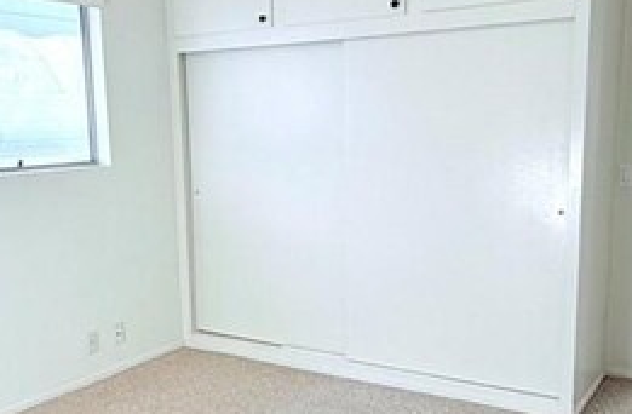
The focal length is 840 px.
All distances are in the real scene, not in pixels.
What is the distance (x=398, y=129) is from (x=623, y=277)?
54.8 inches

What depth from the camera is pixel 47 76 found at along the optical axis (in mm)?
4197

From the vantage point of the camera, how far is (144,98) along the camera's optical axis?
4.70m

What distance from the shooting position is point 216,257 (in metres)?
4.93

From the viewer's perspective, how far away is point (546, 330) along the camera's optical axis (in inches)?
149

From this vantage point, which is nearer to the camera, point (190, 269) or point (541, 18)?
point (541, 18)

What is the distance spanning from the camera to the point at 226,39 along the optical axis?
182 inches

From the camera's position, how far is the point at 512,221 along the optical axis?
3.84 m

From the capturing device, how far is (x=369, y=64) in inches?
164

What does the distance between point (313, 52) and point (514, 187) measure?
4.19ft

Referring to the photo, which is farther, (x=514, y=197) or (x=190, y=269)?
(x=190, y=269)

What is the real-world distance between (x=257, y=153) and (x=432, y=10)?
1.27m

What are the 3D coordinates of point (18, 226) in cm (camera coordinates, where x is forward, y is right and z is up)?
(394, -141, -10)

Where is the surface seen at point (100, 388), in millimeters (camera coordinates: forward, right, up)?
(4283, -1136, -956)

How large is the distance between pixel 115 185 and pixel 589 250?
2.43m

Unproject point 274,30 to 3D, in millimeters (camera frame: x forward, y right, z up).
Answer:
(4432, -215, 885)

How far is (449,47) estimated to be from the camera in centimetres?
393

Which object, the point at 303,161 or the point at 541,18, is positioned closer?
the point at 541,18

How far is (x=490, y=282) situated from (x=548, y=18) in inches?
46.1

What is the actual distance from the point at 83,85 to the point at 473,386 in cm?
249

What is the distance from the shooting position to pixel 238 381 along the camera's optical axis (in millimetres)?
4383
